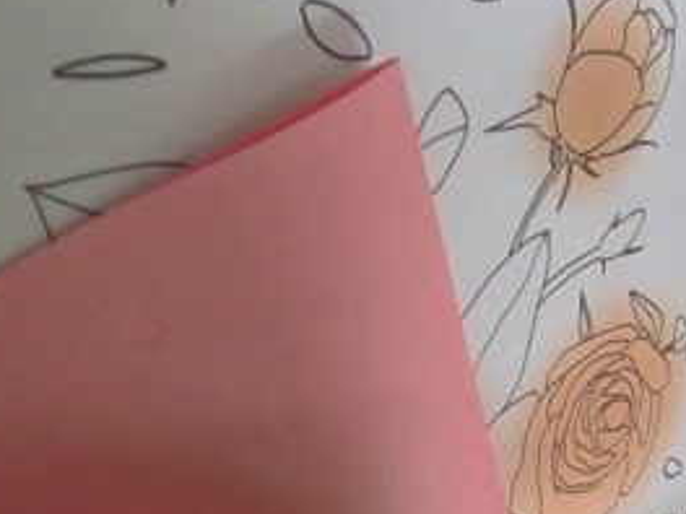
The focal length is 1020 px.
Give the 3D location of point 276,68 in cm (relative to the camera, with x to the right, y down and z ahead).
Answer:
(-0.5, -1.4, 7.7)

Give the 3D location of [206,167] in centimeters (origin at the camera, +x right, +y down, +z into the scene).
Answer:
(-1.0, -0.6, 7.5)

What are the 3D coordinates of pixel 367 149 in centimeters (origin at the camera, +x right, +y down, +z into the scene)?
(0.2, -0.8, 8.4)

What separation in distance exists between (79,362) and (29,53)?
21 mm

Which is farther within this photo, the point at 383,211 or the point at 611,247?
the point at 611,247

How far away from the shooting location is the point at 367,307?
88 millimetres

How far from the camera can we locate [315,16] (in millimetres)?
78

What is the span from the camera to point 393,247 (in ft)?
0.290

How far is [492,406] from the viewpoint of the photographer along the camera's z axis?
0.102 meters

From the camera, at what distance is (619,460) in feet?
0.395

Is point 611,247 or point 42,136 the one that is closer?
point 42,136

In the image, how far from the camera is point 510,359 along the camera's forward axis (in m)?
0.102

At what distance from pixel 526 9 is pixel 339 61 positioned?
0.84 inches

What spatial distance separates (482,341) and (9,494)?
0.048 m

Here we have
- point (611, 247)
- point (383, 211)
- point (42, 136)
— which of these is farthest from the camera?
point (611, 247)

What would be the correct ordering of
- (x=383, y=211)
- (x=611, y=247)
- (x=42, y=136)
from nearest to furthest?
(x=42, y=136) < (x=383, y=211) < (x=611, y=247)

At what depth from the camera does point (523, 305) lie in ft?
0.334

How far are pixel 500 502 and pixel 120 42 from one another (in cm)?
6.3

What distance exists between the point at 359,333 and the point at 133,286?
0.075ft

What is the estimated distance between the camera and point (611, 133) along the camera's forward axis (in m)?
0.104

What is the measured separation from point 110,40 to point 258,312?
0.024 m

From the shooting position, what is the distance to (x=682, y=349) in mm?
123

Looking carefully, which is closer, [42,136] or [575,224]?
[42,136]
